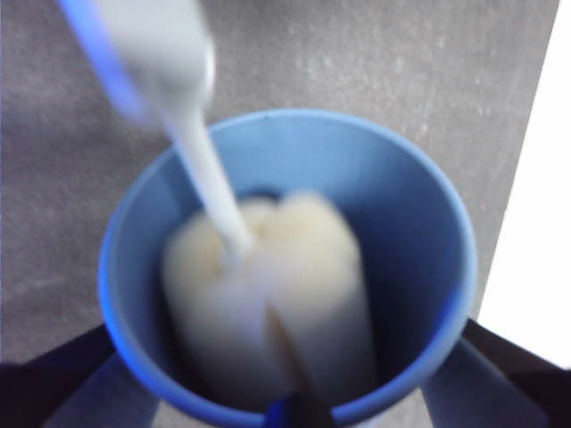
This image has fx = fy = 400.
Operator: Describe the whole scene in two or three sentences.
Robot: A blue, round, open-topped container sits on a grey surface, with a pale, whitish object inside it. A light-coloured, rod-like gripper finger reaches down into the container from above, and dark shapes are visible along the bottom edge. The right side of the view is bright white, and the image is somewhat blurry.
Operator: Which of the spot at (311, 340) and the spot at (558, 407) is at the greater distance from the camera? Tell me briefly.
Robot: The spot at (311, 340).
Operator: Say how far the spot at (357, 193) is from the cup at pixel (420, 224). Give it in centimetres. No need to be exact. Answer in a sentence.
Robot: I'd say 2 centimeters.
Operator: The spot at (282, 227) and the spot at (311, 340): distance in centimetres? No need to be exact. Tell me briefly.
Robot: Around 3 centimeters.
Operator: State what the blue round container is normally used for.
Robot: Holding food, drink or small items
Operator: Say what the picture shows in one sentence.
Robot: The picture shows a close-up view from above of a blue cup-like container with a pale object inside and a thin, light-coloured tool reaching into it.
